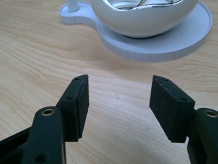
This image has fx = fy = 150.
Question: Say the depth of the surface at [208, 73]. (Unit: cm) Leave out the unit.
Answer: 17.3

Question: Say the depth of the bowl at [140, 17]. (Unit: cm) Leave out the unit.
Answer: 14.9

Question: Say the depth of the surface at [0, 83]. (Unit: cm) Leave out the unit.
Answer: 21.1

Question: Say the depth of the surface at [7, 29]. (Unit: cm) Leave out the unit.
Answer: 29.9

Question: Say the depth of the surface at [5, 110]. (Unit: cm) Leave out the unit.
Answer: 18.2

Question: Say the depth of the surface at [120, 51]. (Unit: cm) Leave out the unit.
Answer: 20.1

